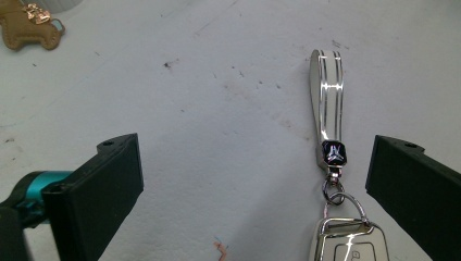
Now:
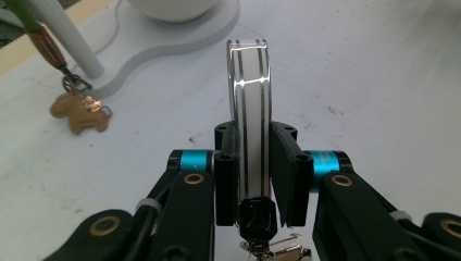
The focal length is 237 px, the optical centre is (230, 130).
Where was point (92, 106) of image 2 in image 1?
[37, 16]
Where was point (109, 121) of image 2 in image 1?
[61, 38]
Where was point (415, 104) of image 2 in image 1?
[429, 44]
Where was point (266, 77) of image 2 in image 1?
moved
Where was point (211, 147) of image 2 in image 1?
[191, 74]
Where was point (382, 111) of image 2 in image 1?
[392, 49]
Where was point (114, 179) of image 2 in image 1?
[63, 105]
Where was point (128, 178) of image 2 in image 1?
[82, 105]
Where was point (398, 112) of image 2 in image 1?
[410, 51]
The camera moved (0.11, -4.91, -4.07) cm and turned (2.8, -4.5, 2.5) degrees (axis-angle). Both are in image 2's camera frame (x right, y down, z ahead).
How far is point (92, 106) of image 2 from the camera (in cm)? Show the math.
Match in image 1: (37, 16)
Lens distortion: small
Corrected for the turn = (37, 16) rotated by (-2.8, 4.5, -2.5) degrees = (66, 43)
Shift in y = 43 − 106 = -63 px
Pixels from centre = 43 − 130 = -87 px
Depth = (focal length × move down − pixels from centre × move ahead) ÷ shift = (237 × (-4.91) − (-87) × (-4.07)) ÷ (-63) = (-1163.67 − 354.09) ÷ (-63) = -1517.76 ÷ (-63) = 24.1 cm
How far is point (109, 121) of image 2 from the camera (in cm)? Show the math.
Match in image 1: (61, 38)
Lens distortion: small
Corrected for the turn = (61, 38) rotated by (-2.8, 4.5, -2.5) degrees = (87, 62)
Shift in y = 62 − 121 = -59 px
Pixels from centre = 62 − 130 = -68 px
Depth = (focal length × move down − pixels from centre × move ahead) ÷ shift = (237 × (-4.91) − (-68) × (-4.07)) ÷ (-59) = (-1163.67 − 276.76) ÷ (-59) = -1440.43 ÷ (-59) = 24.4 cm
